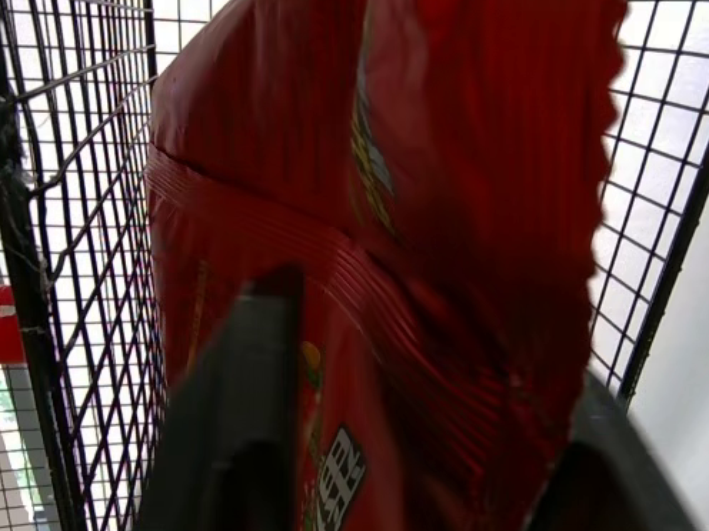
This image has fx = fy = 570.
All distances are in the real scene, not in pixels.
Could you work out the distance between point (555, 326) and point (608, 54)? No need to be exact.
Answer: 4 centimeters
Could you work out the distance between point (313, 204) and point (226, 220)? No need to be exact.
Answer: 3 centimeters
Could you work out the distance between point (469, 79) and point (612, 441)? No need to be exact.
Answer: 6 centimeters
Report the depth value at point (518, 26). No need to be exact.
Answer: 7 centimeters
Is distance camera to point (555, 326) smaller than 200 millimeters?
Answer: yep
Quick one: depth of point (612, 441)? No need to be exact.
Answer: 8 centimeters
